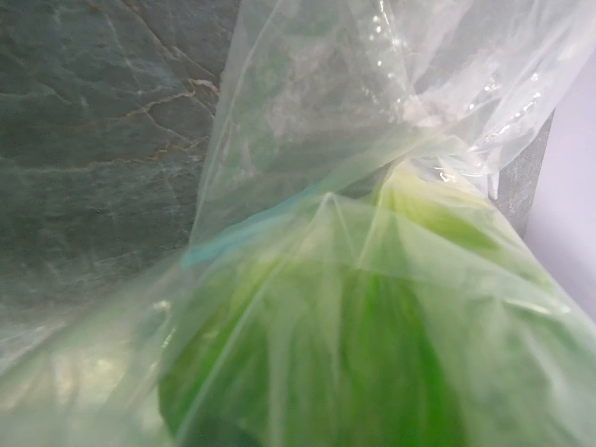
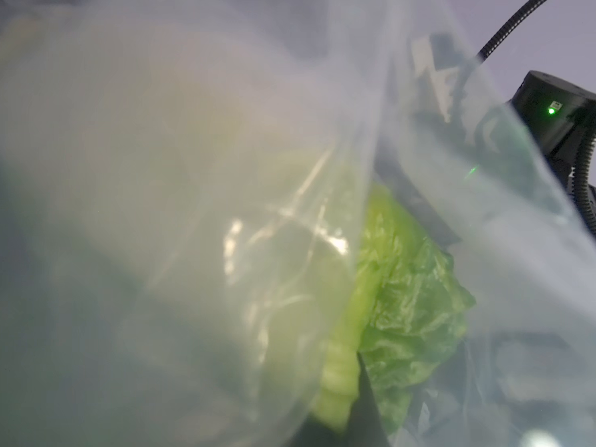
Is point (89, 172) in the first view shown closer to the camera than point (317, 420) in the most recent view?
no

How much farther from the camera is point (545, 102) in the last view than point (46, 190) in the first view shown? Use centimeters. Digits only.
7.5

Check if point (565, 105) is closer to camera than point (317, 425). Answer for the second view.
no

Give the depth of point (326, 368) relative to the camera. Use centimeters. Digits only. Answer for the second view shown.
8.5

